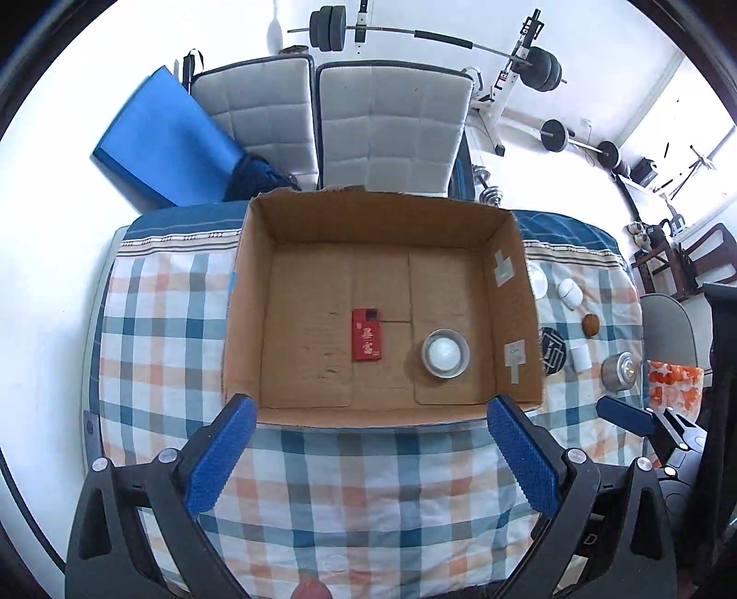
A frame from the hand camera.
> If the frame were rotated by one half-turn, where would the brown nut at (589, 323) sit relative to the red lighter at (367, 331), right or left?
left
> Tapping the brown nut at (589, 323) on its right edge sends it which way, away from the centre or toward the centre of the image?
toward the centre
